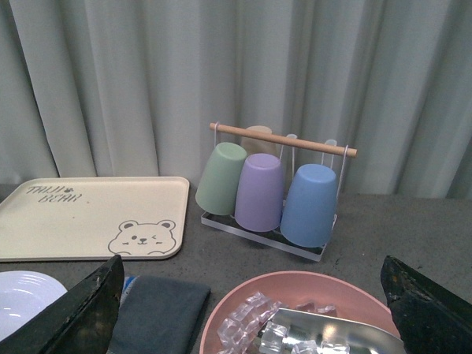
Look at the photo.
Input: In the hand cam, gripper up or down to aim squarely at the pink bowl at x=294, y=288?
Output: down
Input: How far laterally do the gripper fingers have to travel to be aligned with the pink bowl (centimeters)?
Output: 7.6 cm right
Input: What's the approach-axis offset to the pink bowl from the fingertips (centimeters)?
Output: 18.1 cm
